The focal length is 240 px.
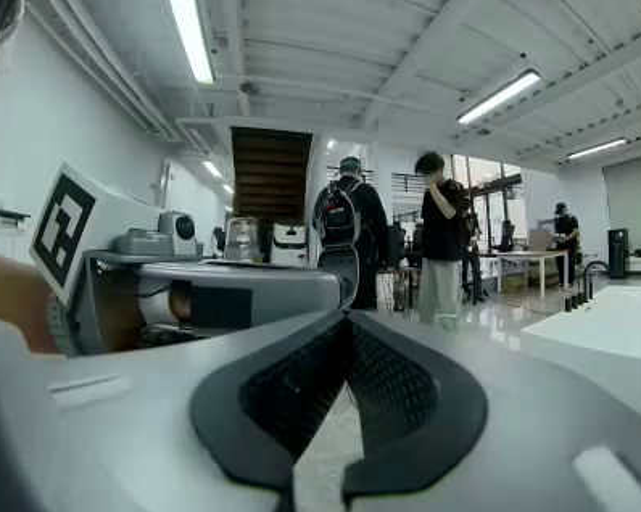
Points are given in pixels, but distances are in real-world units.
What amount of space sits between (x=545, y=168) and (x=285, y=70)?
5.592 m

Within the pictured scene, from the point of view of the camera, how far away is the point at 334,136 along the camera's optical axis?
314.8cm

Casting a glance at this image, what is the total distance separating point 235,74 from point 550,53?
309.1 cm

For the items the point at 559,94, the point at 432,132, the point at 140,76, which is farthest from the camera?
the point at 432,132

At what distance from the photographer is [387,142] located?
3.246 meters

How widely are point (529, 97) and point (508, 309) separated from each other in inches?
111.33

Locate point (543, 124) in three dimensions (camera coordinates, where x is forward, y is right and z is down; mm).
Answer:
(2393, 3400, -1846)

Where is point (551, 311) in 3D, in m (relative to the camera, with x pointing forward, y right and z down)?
(2.360, 2.906, 0.891)

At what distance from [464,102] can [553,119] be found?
1.621m

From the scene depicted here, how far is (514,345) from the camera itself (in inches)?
73.20

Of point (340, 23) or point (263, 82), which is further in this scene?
point (263, 82)

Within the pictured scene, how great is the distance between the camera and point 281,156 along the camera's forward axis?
12.410 feet

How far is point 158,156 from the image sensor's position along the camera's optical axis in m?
3.510

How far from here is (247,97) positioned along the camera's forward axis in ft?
7.702

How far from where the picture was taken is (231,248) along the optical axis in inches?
147.63

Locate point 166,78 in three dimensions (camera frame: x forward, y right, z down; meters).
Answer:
(2.096, -1.859, -1.910)

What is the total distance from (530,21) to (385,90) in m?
1.588

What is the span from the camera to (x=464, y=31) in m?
1.223

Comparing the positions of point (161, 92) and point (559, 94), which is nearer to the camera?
point (559, 94)

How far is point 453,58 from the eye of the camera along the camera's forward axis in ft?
5.202

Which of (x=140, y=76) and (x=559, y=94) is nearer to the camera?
(x=559, y=94)

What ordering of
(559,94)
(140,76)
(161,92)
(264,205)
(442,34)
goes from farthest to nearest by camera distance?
(264,205) > (161,92) > (140,76) > (559,94) > (442,34)

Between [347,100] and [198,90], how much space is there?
1812mm
